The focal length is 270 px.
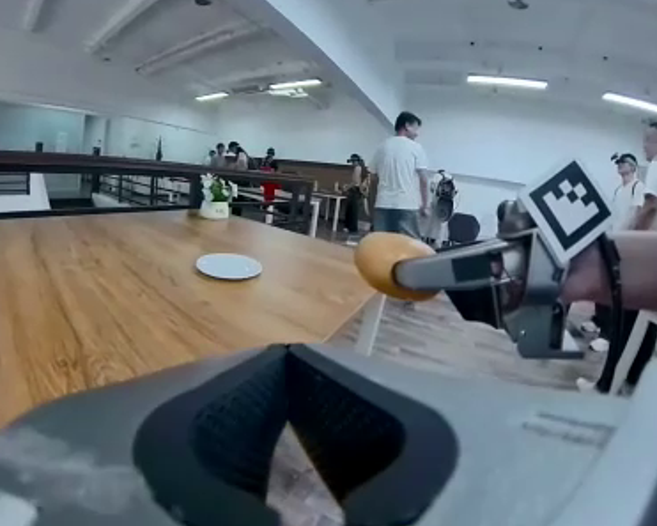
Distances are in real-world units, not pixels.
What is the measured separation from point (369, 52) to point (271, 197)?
229.5cm

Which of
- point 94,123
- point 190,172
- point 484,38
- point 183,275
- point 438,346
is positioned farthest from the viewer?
point 94,123

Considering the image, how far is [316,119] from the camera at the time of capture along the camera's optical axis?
17.391 feet

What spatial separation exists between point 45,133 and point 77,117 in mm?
839

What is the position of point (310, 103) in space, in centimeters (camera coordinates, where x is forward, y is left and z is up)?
(524.7, 29.2, 352.0)

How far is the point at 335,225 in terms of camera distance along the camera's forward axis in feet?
17.10

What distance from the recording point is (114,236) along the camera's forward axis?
0.62m

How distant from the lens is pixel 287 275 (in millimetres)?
648

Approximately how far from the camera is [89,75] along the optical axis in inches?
137.41

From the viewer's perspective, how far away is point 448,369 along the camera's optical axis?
5.476ft

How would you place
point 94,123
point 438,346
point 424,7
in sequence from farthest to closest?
point 94,123 → point 424,7 → point 438,346

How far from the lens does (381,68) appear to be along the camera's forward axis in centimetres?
323.3

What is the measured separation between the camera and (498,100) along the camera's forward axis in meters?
4.09

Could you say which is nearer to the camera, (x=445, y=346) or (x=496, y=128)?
(x=445, y=346)

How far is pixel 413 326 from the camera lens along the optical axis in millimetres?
2142

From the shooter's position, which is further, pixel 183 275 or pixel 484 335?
pixel 484 335

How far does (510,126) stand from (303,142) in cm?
417.7

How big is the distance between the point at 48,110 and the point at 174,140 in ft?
9.97

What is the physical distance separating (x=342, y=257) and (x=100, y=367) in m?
0.73

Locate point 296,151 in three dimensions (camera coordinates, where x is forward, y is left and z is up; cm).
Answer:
(557.8, 66.3, 248.4)

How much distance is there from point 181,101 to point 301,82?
338.7cm

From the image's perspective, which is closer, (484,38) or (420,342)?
(420,342)

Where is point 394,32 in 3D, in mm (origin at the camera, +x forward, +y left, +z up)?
(3200, -1190, 3444)
